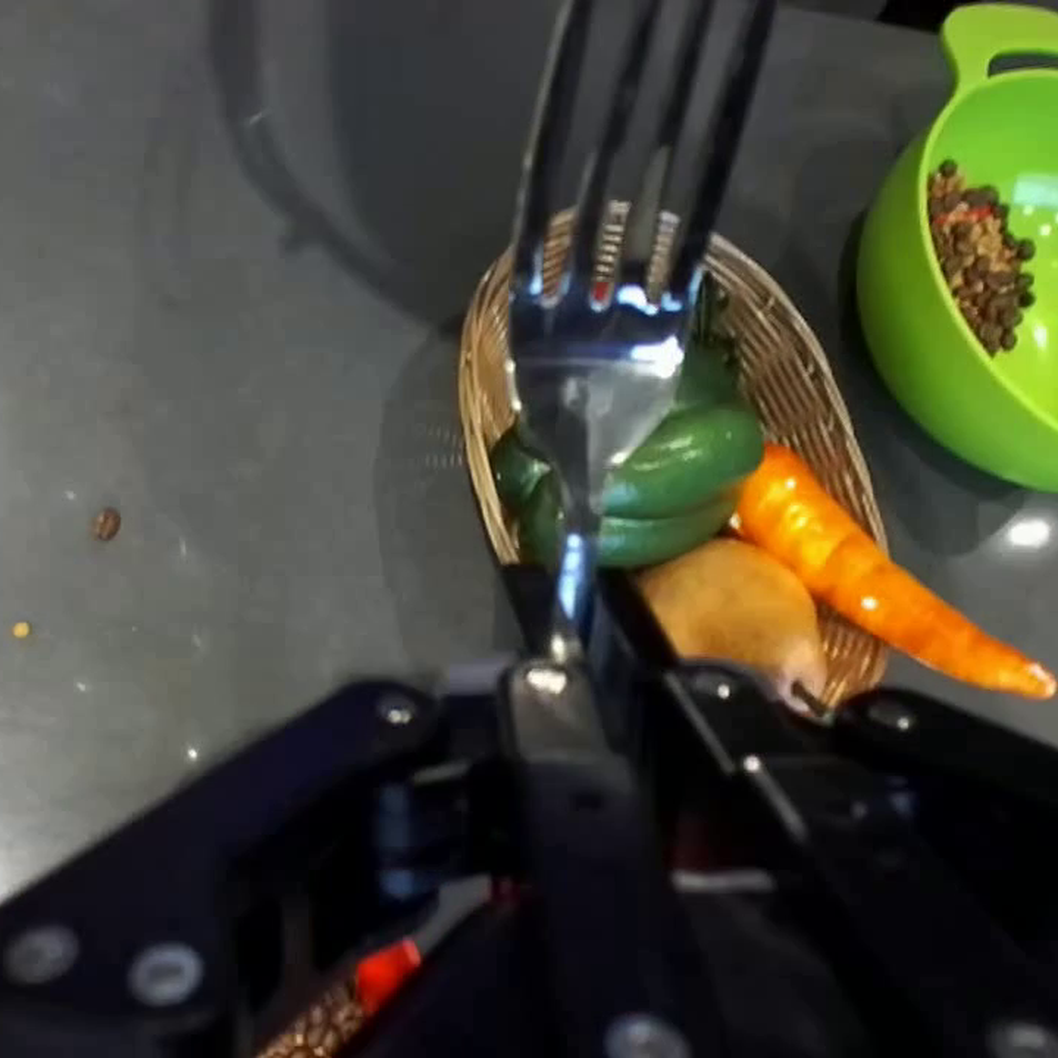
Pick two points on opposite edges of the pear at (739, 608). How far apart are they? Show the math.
True span ≈ 7.2 cm
Opposite edges: (638, 573), (823, 638)
Span in pixels = √((823 - 638)² + (638 - 573)²) = 196 px
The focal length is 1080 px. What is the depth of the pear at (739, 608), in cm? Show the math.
Depth = focal length × true span / span in pixels = 1080 × 7.2 / 196 = 39.7 cm
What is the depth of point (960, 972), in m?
0.075
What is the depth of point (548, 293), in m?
0.147
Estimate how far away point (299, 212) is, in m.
0.468
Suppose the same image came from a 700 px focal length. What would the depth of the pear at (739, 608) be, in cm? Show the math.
Depth = focal length × true span / span in pixels = 700 × 7.2 / 196 = 25.7 cm
